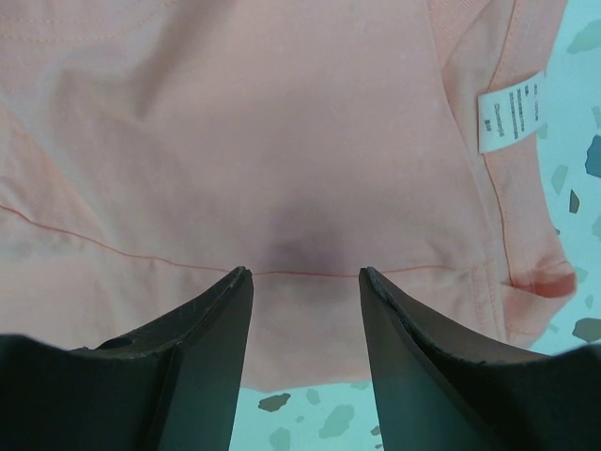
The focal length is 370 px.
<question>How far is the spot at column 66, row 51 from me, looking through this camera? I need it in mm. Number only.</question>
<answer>149</answer>
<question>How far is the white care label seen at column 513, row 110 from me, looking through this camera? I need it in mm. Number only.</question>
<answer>164</answer>
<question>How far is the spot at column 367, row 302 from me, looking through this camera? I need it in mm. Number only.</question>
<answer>132</answer>
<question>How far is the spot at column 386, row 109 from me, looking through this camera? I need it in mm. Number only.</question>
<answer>166</answer>
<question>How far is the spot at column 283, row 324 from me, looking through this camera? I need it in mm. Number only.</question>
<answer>194</answer>
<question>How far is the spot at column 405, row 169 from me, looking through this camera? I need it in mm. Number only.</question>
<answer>174</answer>
